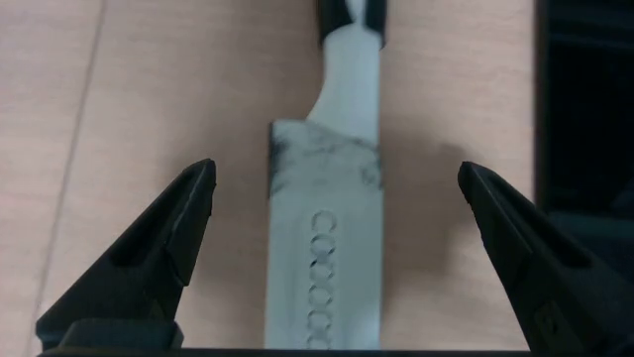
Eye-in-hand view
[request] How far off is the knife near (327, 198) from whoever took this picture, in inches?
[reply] 4.9 inches
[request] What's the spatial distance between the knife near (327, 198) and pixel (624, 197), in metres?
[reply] 0.131 metres
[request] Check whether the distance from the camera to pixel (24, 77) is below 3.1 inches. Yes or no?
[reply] no
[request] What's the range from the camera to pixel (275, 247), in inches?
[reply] 4.9 inches
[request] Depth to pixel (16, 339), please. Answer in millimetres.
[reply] 122 millimetres
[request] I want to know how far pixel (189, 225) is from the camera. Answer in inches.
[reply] 3.8 inches
